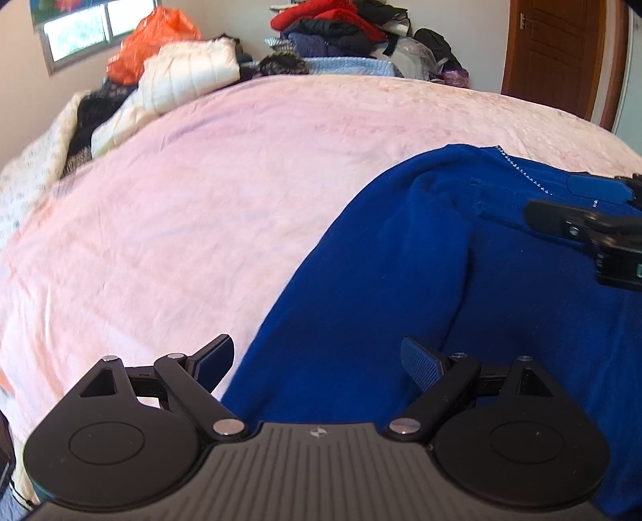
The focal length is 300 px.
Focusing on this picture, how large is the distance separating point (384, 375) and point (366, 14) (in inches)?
81.40

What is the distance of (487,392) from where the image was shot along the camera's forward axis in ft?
0.282

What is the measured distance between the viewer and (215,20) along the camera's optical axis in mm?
2008

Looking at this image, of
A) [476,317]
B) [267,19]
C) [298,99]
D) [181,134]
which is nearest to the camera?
[476,317]

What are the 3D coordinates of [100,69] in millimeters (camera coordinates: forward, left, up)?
(1350, 1536, 1402)

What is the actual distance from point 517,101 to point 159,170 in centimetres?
84.6

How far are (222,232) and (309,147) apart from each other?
18.7 cm

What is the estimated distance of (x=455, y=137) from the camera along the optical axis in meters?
0.406

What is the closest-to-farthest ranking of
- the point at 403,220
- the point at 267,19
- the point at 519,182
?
the point at 403,220, the point at 519,182, the point at 267,19

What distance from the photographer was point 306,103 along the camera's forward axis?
52.6cm

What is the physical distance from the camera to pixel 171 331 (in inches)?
8.19

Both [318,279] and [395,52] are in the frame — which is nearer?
[318,279]

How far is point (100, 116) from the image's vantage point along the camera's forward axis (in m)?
0.663

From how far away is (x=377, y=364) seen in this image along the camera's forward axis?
0.596 ft

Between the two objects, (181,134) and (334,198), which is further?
(181,134)

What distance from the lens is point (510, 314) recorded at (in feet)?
0.634

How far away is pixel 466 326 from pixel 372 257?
0.095 meters

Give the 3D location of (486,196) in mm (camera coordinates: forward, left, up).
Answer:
(271, -177, 73)

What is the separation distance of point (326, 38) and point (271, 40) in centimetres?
38.0

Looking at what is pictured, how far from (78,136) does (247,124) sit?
648 mm

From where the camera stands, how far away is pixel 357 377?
0.177m

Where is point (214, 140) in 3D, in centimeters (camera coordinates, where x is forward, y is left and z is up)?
(43.9, 16.8, 20.6)

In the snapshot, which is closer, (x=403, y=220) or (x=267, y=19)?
(x=403, y=220)
